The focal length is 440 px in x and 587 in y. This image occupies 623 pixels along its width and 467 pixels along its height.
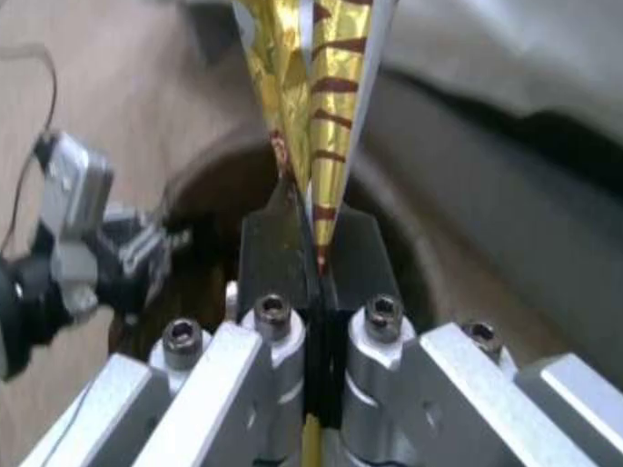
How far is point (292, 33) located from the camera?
12.2 cm

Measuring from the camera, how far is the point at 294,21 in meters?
0.123

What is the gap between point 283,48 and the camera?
0.405 feet

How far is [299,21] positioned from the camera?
0.122m

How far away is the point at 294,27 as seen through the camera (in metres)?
0.123
